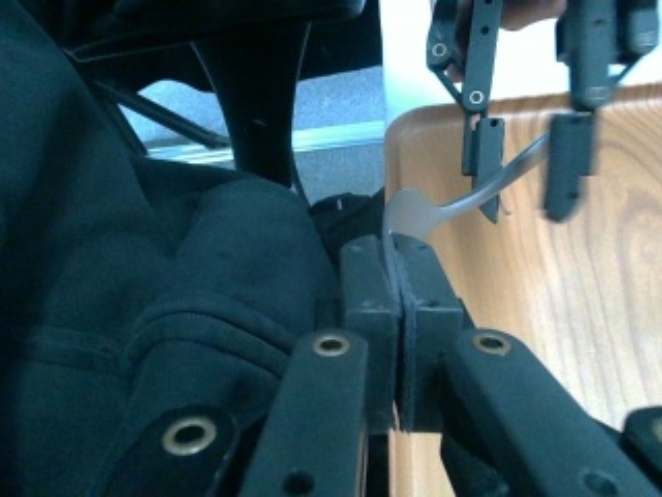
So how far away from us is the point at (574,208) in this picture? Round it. Somewhere near 7 inches.
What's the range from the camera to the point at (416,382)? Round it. The camera is 3 inches from the point at (416,382).
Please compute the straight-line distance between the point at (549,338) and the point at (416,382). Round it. Approximately 6 inches.
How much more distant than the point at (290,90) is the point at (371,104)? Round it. Around 41 inches deeper.
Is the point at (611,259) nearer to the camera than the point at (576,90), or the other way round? Going with the point at (576,90).
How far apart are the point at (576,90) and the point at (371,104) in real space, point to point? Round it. roughly 54 inches
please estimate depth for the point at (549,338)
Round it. 8 inches or so.
